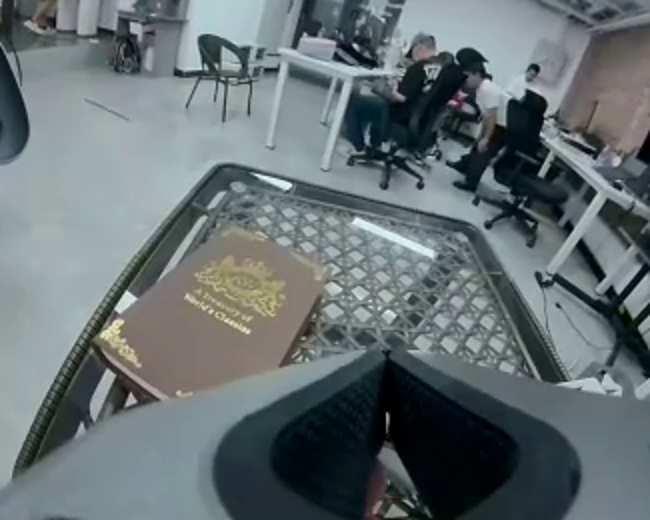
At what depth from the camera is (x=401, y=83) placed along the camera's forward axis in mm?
1871

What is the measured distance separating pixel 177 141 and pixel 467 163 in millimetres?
2569

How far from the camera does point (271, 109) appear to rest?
9.839 ft

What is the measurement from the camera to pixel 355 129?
2.344m

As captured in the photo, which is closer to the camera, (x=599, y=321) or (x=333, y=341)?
(x=333, y=341)

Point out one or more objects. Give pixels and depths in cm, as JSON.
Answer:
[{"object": "book", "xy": [213, 309], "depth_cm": 30.0}]

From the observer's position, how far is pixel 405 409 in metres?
0.091

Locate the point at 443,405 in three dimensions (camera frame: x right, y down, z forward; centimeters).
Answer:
(3.2, 4.2, 8.0)

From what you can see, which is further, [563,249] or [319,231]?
[563,249]

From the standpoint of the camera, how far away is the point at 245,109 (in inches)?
111.95

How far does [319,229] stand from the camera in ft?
1.761

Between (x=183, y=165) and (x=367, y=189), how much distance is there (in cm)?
126.6

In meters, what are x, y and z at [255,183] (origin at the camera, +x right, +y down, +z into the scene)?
(-0.142, -0.149, 0.588)

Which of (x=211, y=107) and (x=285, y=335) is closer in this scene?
(x=285, y=335)

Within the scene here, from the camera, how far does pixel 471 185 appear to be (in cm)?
259.2

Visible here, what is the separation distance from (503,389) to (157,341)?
0.272 meters

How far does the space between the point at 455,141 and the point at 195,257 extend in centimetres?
454.8

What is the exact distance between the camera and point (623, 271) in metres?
1.602
